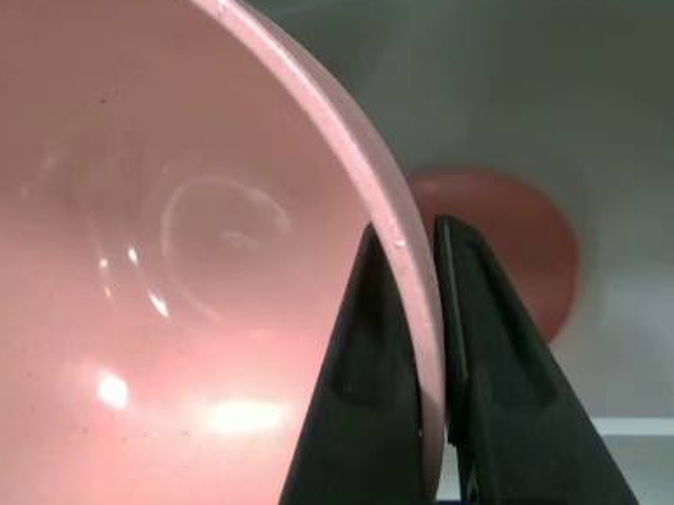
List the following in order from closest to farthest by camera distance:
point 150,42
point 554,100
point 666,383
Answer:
1. point 150,42
2. point 666,383
3. point 554,100

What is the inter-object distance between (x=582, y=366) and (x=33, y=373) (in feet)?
0.746

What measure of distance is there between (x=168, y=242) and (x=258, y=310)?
3.5 centimetres

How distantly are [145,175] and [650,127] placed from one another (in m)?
0.333

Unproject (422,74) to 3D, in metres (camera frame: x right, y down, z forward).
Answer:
(0.077, -0.160, 0.501)

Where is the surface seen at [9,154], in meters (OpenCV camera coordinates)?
(-0.087, -0.026, 0.158)

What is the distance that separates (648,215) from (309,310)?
0.825 ft

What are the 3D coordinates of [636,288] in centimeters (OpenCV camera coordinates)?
(15.7, 1.9, 28.6)

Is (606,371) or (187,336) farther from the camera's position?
(606,371)

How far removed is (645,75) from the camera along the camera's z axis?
0.396 meters

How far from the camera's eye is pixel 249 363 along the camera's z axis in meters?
0.163

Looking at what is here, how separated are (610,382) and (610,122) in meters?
0.203

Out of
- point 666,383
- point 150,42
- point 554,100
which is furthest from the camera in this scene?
point 554,100

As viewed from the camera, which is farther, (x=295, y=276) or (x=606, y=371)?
(x=606, y=371)

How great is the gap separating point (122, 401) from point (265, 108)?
95 millimetres

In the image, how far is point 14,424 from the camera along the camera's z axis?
160mm

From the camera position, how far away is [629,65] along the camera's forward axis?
0.409m

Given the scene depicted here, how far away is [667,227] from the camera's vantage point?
305 mm

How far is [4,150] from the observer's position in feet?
0.513

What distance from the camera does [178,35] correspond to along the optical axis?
128 mm

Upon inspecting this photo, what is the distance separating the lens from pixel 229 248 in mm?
163

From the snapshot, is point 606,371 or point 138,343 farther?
point 606,371

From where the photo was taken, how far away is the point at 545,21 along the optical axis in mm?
486
